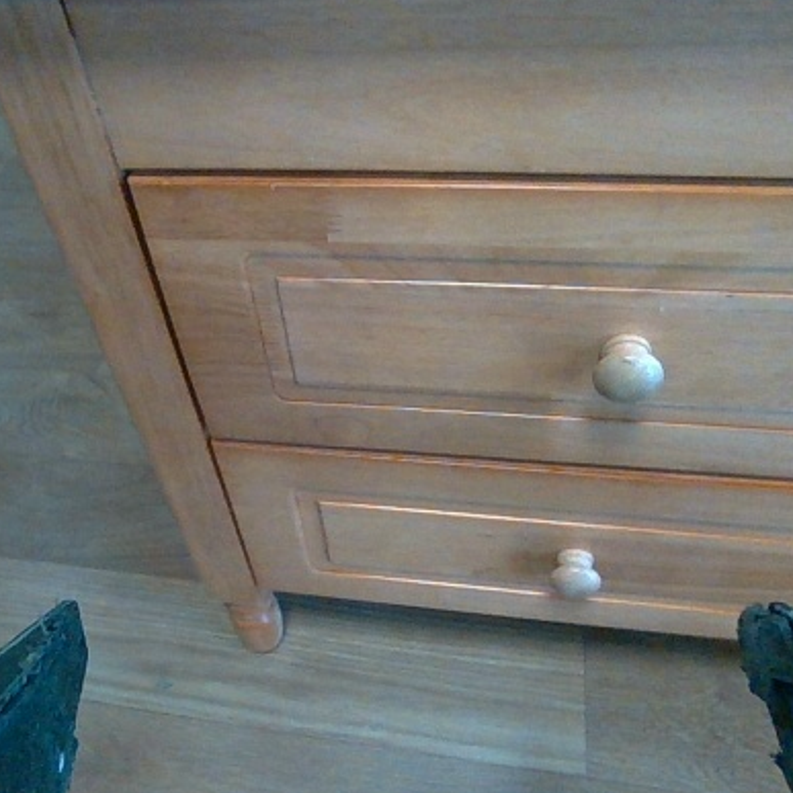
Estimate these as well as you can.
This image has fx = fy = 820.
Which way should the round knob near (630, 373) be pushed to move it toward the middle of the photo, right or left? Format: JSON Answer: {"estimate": "left"}
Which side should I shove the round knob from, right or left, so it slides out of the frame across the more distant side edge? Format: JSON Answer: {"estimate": "right"}
